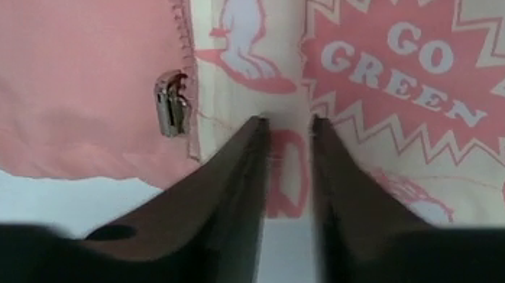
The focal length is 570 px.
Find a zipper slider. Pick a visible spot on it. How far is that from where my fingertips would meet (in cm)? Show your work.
Where the fingertips would meet: at (284, 131), depth ≈ 14.9 cm
Zipper slider: at (172, 104), depth ≈ 17.5 cm
Forward = object depth − fingertip depth = 17.5 − 14.9 = 2.6 cm
Right of the fingertips ≈ -3.5 cm
Down from the fingertips ≈ -0.5 cm
Straight-line distance = √(forward² + right² + down²) = √(2.6² + (-3.5)² + (-0.5)²) = 4.4 cm
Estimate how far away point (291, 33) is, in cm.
15.4
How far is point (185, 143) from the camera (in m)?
0.180
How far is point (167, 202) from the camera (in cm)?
9.0
